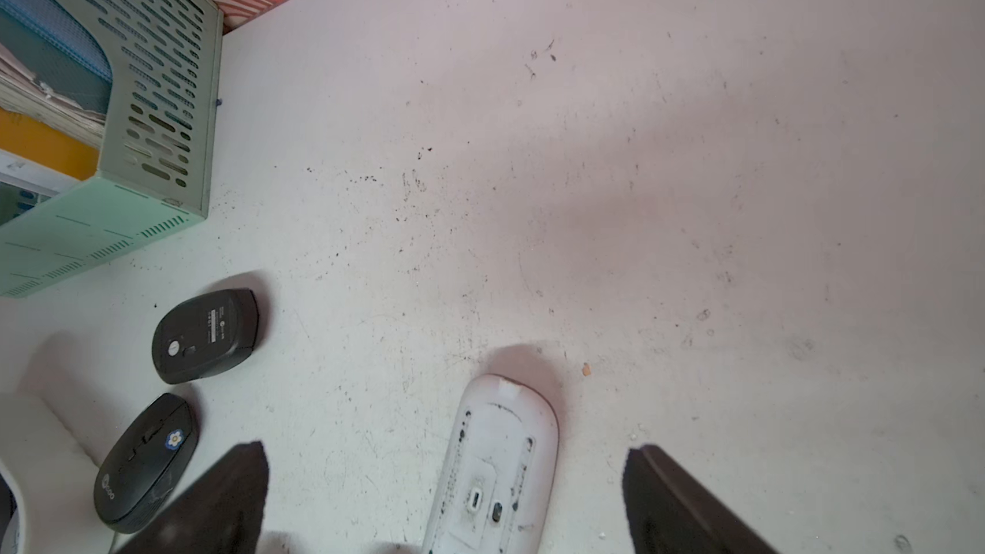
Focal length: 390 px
- the white mouse at 489,477 alignment move from the tool axis (metres): right: 0.017 / down: 0.093
- the white mouse at 489,477 range from camera (metres): 0.192
